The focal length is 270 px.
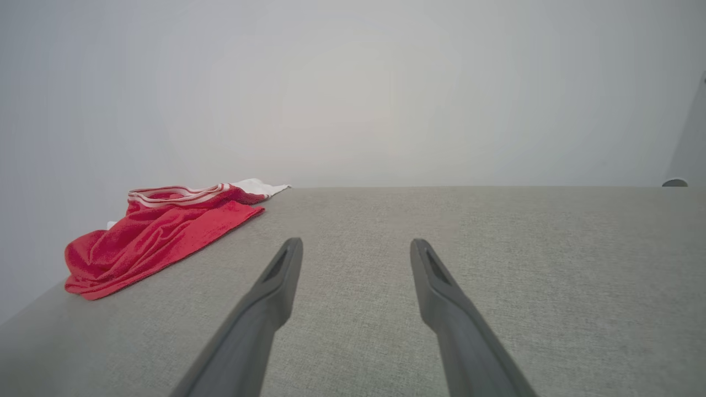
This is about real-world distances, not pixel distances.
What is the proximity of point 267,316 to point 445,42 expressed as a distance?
20.95 inches

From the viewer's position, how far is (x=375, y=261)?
0.27m

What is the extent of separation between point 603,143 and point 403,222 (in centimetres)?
41.5

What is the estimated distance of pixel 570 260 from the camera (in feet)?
0.74

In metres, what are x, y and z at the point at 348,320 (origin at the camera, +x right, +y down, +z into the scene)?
(-0.003, 0.099, 0.220)

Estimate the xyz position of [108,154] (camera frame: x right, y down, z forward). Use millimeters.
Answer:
(-806, -141, 884)

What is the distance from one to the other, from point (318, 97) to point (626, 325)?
0.58m

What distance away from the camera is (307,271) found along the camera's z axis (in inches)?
11.04

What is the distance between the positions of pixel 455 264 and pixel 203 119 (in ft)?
2.43

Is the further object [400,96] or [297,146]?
[297,146]

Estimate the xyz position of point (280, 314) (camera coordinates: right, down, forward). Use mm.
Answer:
(-21, 34, 81)

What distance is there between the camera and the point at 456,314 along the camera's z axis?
0.238ft

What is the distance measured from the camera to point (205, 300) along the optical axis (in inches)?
10.90

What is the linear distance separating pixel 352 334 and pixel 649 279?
228mm

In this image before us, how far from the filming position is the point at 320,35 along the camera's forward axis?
1.757 ft

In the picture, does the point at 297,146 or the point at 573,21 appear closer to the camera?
the point at 573,21

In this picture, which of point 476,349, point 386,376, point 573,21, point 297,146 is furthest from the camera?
point 297,146

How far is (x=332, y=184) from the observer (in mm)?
693

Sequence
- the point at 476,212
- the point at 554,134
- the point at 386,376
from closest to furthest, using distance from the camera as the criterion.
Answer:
the point at 386,376 → the point at 476,212 → the point at 554,134

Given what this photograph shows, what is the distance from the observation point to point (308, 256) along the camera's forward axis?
302 mm

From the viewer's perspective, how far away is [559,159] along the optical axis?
0.49m

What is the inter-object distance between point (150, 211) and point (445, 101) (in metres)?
0.53

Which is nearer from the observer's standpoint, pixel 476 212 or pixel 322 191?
pixel 476 212
